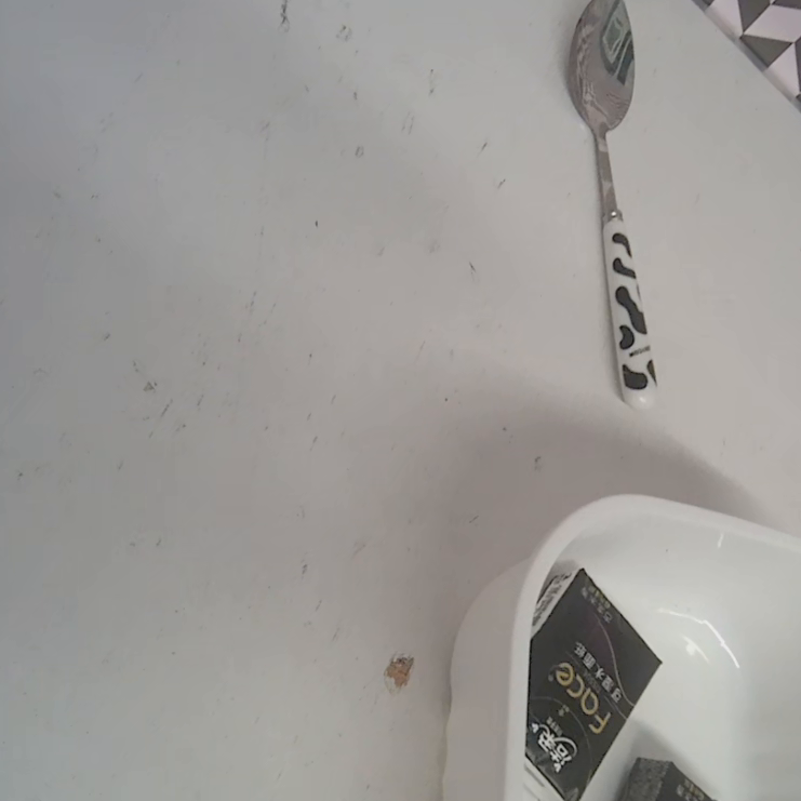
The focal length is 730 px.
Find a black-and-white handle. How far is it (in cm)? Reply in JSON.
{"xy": [623, 288], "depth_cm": 33.6}
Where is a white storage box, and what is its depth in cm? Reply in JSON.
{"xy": [768, 707], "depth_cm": 30.7}
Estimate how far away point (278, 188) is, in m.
0.27
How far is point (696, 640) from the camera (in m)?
0.32
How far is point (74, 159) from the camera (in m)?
0.24
